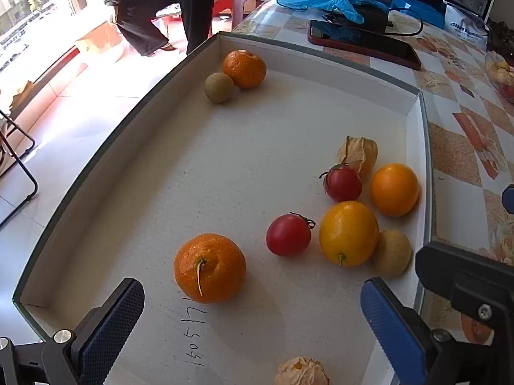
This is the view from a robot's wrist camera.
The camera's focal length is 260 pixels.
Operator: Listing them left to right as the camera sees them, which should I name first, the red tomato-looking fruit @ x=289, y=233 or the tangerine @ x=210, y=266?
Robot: The tangerine
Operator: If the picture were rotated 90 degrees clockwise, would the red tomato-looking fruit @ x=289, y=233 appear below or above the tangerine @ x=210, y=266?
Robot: Below
